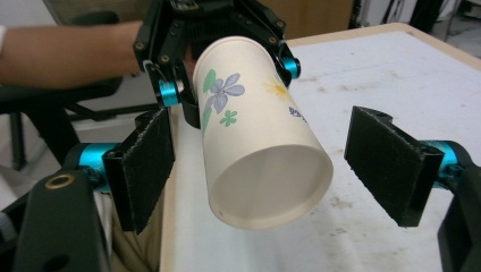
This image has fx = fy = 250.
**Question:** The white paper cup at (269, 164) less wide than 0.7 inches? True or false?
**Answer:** false

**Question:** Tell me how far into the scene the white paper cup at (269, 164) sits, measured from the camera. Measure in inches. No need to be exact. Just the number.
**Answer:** 3

